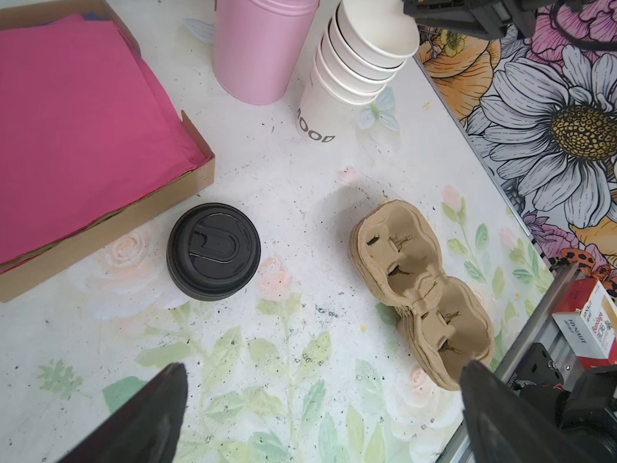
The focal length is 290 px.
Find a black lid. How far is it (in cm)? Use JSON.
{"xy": [213, 251], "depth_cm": 28.6}
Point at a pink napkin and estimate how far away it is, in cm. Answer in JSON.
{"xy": [55, 136], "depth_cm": 26.4}
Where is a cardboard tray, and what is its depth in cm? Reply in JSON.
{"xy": [8, 21], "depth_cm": 27.2}
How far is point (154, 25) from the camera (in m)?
0.38
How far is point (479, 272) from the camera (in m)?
0.48
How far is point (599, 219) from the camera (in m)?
0.53
